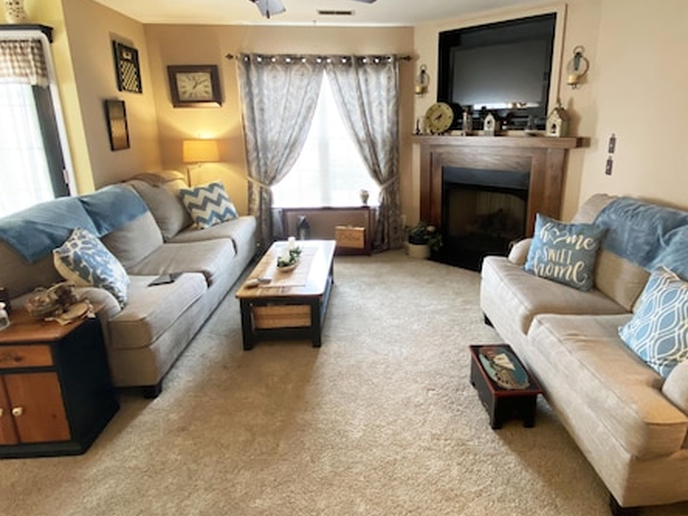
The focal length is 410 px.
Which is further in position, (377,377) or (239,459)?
(377,377)

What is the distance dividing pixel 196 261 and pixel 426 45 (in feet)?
10.3

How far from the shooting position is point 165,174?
14.1 ft

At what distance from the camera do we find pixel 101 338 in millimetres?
2303

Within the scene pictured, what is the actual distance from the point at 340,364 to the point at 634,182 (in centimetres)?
246

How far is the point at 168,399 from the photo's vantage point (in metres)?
2.49

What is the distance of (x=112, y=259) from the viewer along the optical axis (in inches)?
105

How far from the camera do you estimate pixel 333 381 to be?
8.28 ft

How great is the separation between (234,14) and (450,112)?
2.31m

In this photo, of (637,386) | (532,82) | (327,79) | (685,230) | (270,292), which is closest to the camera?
(637,386)

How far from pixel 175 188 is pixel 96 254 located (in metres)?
1.81

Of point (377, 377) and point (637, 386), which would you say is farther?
point (377, 377)

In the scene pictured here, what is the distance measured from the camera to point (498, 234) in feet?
13.6

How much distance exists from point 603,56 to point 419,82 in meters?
1.84

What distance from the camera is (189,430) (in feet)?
7.36

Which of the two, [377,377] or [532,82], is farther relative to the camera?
[532,82]

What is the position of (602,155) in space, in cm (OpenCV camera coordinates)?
(211, -84, 301)

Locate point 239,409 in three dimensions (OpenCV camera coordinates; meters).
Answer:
(-0.54, 0.80, 2.36)

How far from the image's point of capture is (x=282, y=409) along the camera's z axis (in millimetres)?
2328

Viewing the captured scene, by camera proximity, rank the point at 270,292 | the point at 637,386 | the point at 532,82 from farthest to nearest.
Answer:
the point at 532,82
the point at 270,292
the point at 637,386

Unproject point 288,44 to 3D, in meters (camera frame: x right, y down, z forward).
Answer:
(-0.57, -2.33, 4.27)

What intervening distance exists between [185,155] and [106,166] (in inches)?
31.0

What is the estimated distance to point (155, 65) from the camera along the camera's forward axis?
4.41 m
